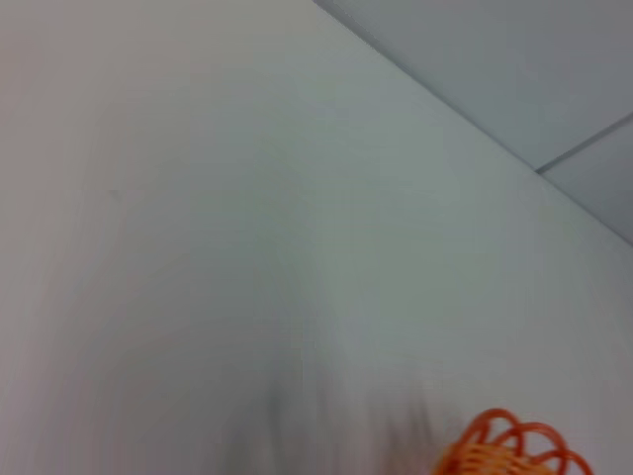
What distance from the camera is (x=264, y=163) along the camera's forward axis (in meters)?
0.27

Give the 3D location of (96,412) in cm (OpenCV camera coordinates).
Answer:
(-5.7, 4.6, 16.2)

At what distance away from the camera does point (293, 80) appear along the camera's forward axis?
326mm

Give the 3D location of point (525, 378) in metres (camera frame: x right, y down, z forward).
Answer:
(0.121, 0.078, 0.341)

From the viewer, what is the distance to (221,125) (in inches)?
10.32

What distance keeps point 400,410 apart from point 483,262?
6.16 inches

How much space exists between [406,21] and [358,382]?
0.28 metres

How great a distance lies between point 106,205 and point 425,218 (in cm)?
20.7

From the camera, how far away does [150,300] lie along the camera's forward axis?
19.2 centimetres

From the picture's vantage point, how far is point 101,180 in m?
0.20

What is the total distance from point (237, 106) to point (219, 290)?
10.2 cm

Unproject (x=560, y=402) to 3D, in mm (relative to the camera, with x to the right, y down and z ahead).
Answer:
(146, 95, 356)

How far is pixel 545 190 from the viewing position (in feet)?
1.79

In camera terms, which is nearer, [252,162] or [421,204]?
[252,162]

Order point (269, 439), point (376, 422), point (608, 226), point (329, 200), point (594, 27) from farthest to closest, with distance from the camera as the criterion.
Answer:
point (608, 226) → point (594, 27) → point (329, 200) → point (376, 422) → point (269, 439)

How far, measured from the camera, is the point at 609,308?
19.95 inches

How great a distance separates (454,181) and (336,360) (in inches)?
8.38

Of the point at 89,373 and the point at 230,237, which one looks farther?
the point at 230,237

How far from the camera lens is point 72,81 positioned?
0.704 ft

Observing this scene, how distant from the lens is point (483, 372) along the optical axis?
311mm

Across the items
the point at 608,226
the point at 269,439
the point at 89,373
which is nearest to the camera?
the point at 89,373

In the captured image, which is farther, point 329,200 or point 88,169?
point 329,200
